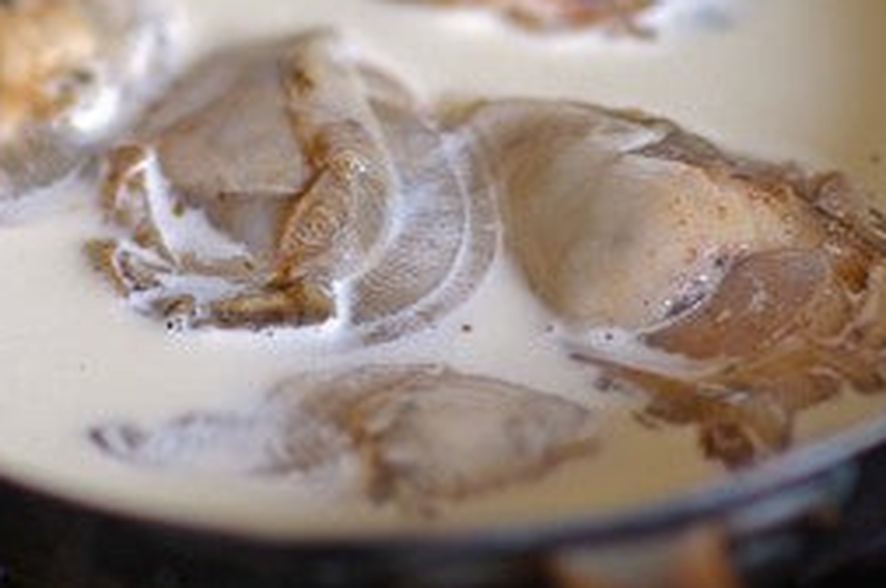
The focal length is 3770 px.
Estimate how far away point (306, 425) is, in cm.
45.6
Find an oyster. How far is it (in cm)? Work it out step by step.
Position in the image: (376, 435)
Endpoints: (92, 439), (593, 432)
Span in the image = √((593 − 92)² + (439 − 432)²) = 501 px
Actual span ≈ 6.0 cm
Depth = focal length × actual span / span in the image = 3770 × 6.0 / 501 = 45.1 cm
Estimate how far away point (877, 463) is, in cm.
41.7
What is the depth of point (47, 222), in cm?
49.1
